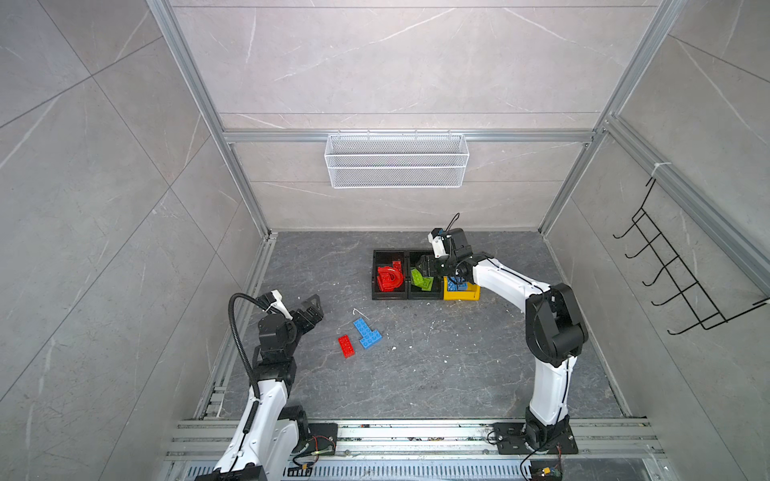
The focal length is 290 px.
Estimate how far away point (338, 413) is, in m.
0.80
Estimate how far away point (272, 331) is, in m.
0.62
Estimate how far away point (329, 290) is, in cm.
104.6
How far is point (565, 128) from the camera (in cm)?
93.3
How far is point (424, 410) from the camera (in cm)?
80.0
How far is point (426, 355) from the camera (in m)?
0.89
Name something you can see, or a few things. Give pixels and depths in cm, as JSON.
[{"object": "red lego brick", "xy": [347, 347], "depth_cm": 89.4}, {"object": "aluminium base rail", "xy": [376, 443], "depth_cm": 74.8}, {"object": "white wire mesh basket", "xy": [430, 163], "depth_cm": 90.3}]
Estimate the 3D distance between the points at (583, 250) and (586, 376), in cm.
43.9
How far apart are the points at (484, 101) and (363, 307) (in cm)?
74.9
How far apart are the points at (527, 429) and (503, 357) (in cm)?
23.3
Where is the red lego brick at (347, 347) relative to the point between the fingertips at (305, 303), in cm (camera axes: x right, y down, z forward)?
11.4, 14.2, 4.7
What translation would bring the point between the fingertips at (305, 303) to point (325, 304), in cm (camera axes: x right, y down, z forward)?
2.0, 3.1, 16.4
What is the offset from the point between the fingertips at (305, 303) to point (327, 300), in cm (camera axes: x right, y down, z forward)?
2.6, 1.9, 17.3
